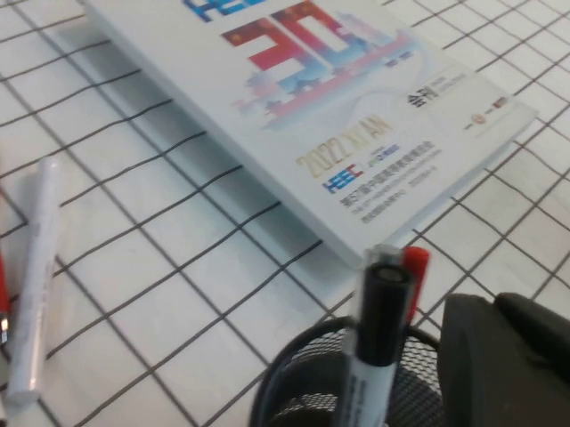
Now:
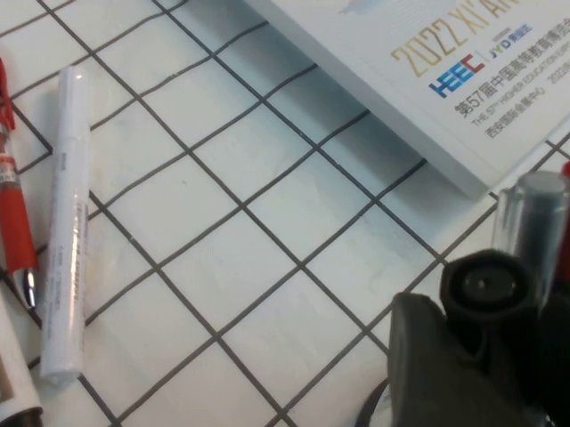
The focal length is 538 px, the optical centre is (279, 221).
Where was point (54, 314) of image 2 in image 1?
[22, 347]
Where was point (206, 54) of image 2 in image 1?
[157, 153]
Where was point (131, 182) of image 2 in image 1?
[90, 249]
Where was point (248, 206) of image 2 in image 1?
[183, 270]
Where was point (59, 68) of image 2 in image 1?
[37, 158]
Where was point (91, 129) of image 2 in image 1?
[60, 206]
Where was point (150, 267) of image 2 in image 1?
[100, 315]
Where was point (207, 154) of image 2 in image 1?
[152, 229]
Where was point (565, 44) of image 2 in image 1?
[422, 160]
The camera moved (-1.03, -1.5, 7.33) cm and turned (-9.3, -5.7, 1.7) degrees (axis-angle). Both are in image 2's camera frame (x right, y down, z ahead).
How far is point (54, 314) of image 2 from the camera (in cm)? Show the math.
Same point in image 1: (22, 347)
Lens distortion: small
Corrected for the turn = (22, 347) rotated by (9.3, 5.7, -1.7) degrees = (93, 261)
Shift in y = 261 - 314 = -53 px
Pixels from centre = 261 - 221 = 40 px
Depth = (focal length · move down - pixels from centre · move ahead) / shift = (538 · (-1.5) - 40 · 7.33) / (-53) = (-807 - 293.2) / (-53) = -1100.2 / (-53) = 20.8 cm
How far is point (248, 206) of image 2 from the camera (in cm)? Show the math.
Same point in image 1: (183, 270)
Lens distortion: small
Corrected for the turn = (183, 270) rotated by (9.3, 5.7, -1.7) degrees = (238, 184)
Shift in y = 184 - 206 = -22 px
Pixels from centre = 184 - 221 = -37 px
Depth = (focal length · move down - pixels from centre · move ahead) / shift = (538 · (-1.5) - (-37) · 7.33) / (-22) = (-807 - (-271.21)) / (-22) = -535.79 / (-22) = 24.4 cm
